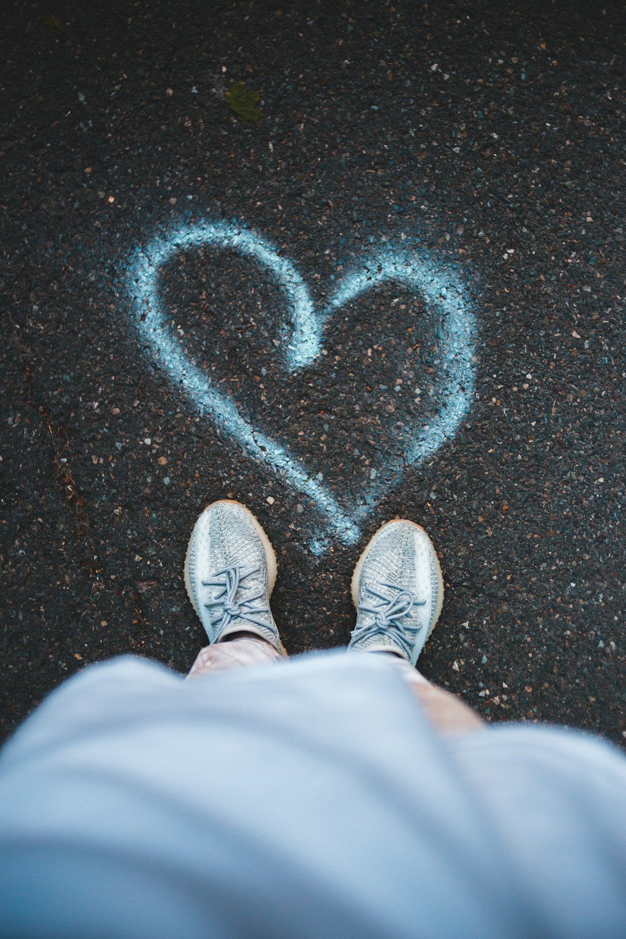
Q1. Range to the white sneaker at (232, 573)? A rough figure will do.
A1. 84 cm

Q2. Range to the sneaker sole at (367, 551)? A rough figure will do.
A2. 86 cm

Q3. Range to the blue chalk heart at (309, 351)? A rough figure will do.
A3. 86 cm

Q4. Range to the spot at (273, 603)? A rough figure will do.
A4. 87 cm

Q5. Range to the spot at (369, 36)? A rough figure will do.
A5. 86 cm

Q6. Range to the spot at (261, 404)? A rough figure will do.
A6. 86 cm

